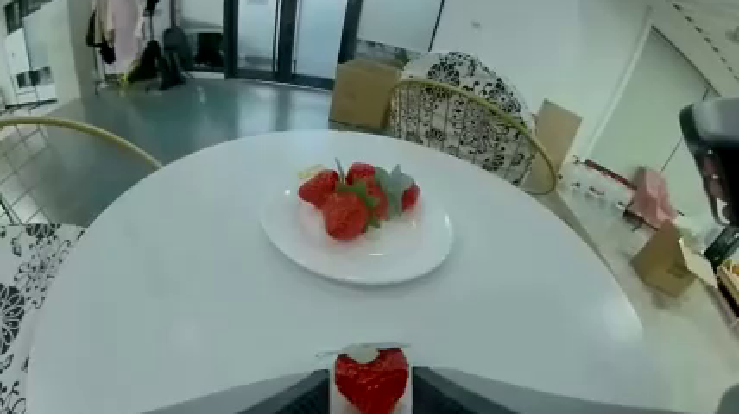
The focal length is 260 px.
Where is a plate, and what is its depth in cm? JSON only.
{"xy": [401, 266], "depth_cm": 17.1}
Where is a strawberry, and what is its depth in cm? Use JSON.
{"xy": [370, 387], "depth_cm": 9.6}
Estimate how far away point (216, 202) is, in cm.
19.6
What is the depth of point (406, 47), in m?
2.66
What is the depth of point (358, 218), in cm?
17.6
